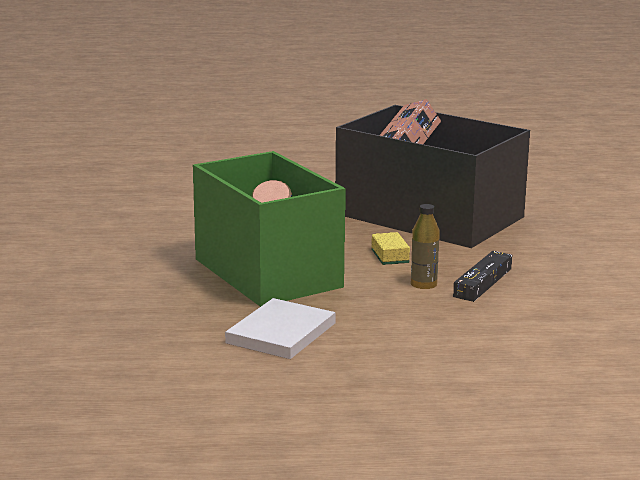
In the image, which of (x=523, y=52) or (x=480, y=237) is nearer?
(x=480, y=237)

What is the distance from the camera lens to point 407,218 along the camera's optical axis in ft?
9.71

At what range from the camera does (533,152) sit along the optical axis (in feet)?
11.73

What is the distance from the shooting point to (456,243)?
2898 mm

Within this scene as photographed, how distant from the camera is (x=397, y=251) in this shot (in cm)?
277.7

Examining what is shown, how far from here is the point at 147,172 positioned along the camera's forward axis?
3.38m

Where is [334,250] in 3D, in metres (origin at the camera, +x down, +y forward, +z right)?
(0.022, 2.619, 0.030)

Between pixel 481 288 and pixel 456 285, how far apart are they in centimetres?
5.6

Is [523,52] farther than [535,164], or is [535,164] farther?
[523,52]

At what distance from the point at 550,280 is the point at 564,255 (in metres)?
0.16

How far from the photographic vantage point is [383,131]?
119.81 inches

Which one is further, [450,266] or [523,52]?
[523,52]

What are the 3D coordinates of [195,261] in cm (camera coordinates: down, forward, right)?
(4.7, 279.2, -27.5)

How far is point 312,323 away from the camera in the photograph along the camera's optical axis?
7.988 ft

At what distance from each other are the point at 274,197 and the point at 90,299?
43.7cm

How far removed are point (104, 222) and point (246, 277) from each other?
0.57 m

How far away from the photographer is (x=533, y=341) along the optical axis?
2.42m
